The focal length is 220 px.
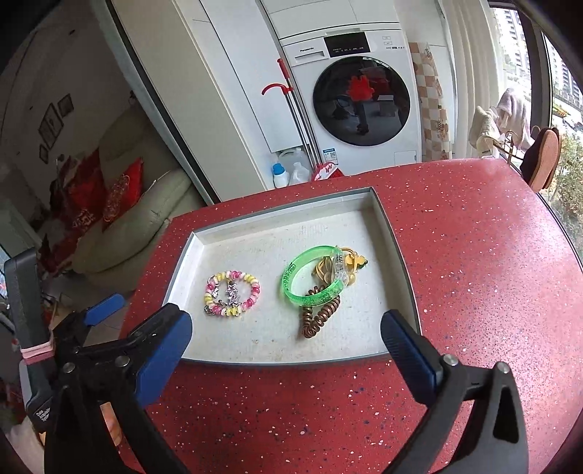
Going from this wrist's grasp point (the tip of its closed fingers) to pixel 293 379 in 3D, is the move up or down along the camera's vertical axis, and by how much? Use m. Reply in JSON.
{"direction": "down", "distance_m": 0.090}

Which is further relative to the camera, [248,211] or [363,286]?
[248,211]

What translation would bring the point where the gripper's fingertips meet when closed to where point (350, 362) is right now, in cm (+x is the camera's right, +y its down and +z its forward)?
(5.9, 6.9, 5.4)

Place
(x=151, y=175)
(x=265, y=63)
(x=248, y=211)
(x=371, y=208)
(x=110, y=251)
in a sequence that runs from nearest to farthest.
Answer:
(x=371, y=208) < (x=248, y=211) < (x=265, y=63) < (x=110, y=251) < (x=151, y=175)

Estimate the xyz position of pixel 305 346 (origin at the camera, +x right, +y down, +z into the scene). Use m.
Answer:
(0.019, 0.096, 0.207)

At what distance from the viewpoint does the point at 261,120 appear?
3.511 feet

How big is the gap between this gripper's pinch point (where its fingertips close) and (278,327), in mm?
112

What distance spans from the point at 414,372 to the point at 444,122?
138.4 cm

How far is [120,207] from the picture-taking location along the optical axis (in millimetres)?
1048

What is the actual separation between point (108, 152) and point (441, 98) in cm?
222.6

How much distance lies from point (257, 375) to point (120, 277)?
124.1 centimetres

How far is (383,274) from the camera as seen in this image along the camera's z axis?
0.228 metres

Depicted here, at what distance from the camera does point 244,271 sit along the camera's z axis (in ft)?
0.988

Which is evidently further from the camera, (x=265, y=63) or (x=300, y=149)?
(x=300, y=149)

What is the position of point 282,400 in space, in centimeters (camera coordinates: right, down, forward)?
(-0.3, 14.4, 17.9)

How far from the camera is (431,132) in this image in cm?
94.9

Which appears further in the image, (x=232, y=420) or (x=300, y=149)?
(x=300, y=149)

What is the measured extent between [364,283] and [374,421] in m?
0.142

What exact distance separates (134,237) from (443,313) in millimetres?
1074

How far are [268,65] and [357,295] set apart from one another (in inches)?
44.26

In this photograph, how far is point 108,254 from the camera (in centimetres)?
93.7

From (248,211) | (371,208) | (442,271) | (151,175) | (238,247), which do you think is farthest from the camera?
(151,175)

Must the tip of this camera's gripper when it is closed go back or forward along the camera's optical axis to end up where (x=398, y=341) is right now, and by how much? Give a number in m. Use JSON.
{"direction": "back", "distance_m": 0.043}

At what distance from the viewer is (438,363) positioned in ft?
0.200

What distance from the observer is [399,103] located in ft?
2.776

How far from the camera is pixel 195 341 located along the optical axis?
0.252 m

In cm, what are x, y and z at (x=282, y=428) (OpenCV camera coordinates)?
(-0.3, 16.6, 15.9)
